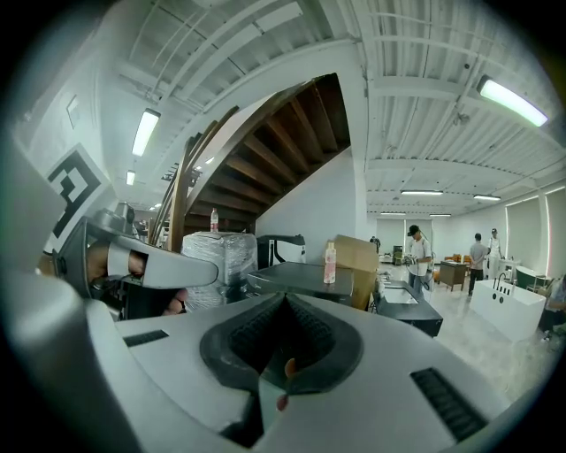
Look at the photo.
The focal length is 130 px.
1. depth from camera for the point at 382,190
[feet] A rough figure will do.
11 ft
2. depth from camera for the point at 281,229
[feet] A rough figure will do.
7 ft
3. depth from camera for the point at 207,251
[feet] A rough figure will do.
3 ft
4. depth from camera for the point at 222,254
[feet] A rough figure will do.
3 ft
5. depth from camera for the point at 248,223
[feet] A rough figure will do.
8 ft
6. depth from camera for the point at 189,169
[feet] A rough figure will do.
5 ft
